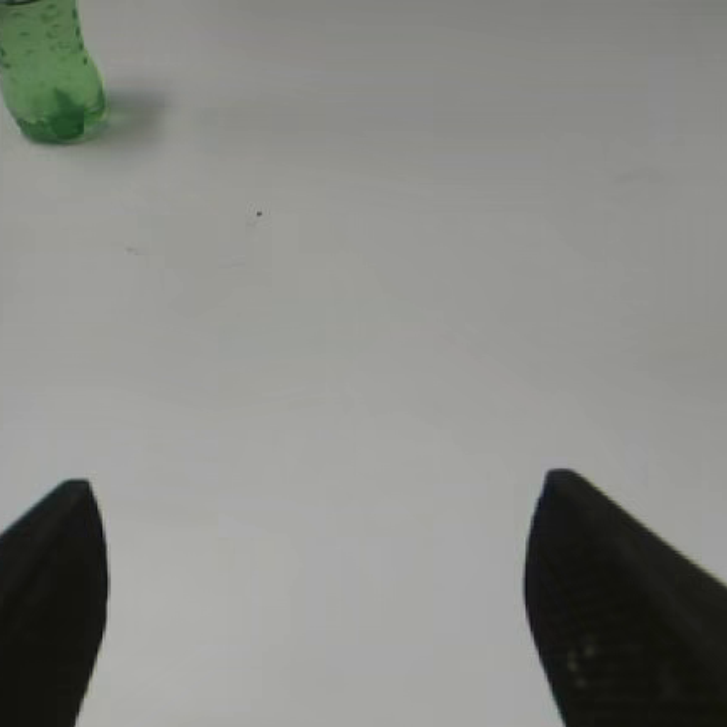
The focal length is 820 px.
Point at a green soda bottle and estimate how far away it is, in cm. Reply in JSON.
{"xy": [51, 83], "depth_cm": 48.1}
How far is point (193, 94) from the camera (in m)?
0.537
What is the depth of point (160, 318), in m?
0.424
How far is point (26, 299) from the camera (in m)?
0.432
